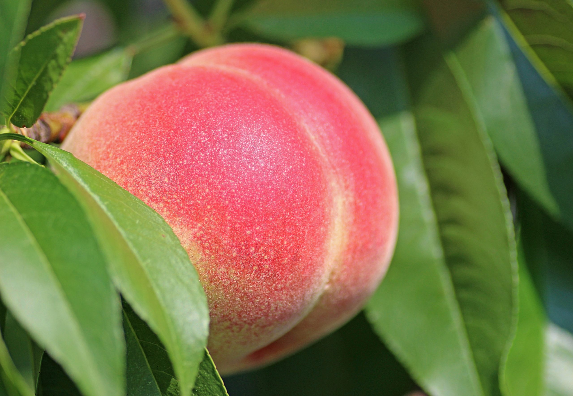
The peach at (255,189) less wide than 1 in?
no
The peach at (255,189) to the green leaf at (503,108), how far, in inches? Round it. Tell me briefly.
Straight line: 4 in.
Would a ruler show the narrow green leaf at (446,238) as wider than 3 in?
no
